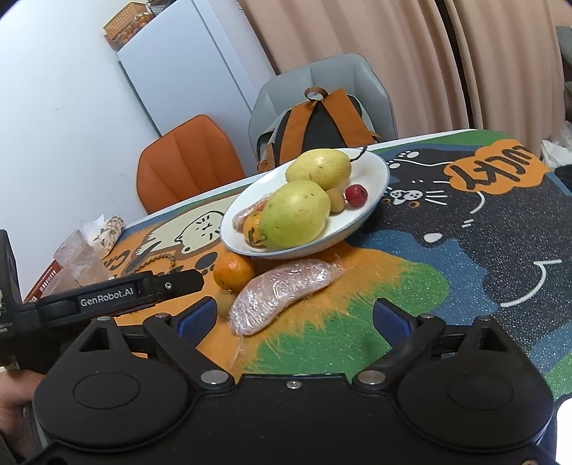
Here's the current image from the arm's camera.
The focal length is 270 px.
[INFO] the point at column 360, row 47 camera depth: 1086 mm
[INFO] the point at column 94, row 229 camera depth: 596 mm
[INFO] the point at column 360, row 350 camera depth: 172 mm
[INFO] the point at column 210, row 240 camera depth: 387 mm
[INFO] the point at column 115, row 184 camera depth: 909 mm
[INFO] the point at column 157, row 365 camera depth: 56 mm
